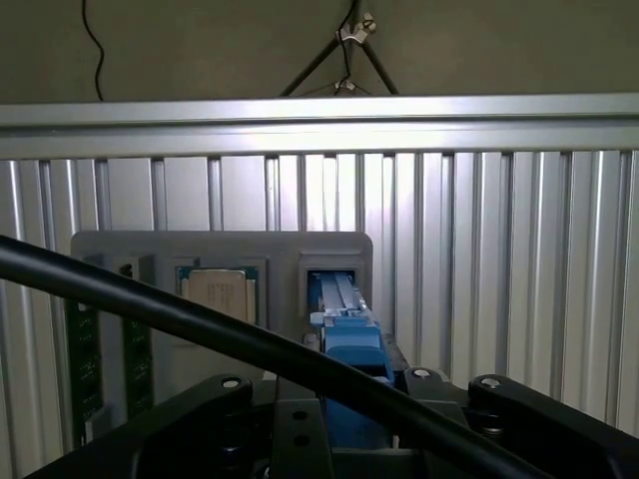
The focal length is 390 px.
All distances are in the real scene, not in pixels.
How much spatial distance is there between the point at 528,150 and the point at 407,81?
90.2cm

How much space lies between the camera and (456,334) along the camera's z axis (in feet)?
0.905

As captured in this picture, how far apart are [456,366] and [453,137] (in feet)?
0.527

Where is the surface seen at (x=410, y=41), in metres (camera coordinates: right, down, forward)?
(0.252, -0.557, 1.073)

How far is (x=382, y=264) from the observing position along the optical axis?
0.894 ft

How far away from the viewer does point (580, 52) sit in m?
1.083

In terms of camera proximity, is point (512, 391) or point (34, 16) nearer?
point (512, 391)

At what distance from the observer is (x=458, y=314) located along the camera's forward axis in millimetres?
275

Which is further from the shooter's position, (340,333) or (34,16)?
(34,16)

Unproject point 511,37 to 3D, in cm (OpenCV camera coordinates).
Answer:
(53.4, -57.4, 107.9)

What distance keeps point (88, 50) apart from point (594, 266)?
1.278 m

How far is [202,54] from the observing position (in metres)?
1.069

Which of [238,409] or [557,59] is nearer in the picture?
[238,409]

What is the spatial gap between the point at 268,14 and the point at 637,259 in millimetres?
1079

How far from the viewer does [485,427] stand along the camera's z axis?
0.099 meters

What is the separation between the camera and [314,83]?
93.9 centimetres

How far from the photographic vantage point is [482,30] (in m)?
1.076

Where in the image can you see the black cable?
[201,319]
